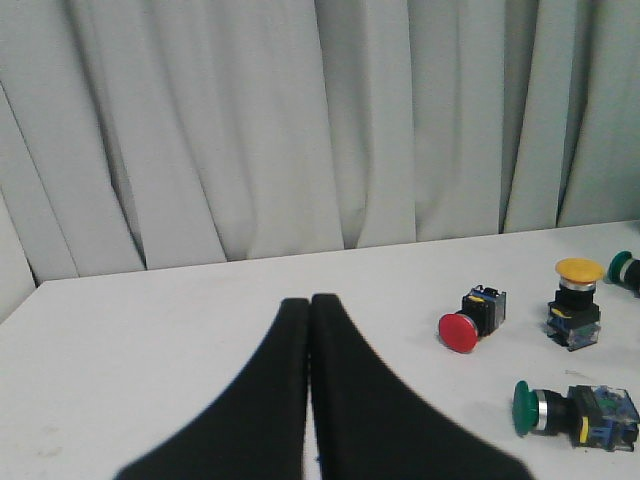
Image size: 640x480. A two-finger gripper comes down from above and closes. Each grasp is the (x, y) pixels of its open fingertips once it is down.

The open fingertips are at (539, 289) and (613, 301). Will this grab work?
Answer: Yes

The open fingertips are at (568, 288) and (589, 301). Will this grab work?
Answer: No

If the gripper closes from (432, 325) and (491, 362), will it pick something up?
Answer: Yes

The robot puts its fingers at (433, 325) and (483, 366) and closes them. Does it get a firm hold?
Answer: Yes

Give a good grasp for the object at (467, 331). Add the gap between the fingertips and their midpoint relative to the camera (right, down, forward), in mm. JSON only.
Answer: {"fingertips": [[424, 326], [492, 365]], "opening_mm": 79, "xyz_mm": [129, 120, 465]}

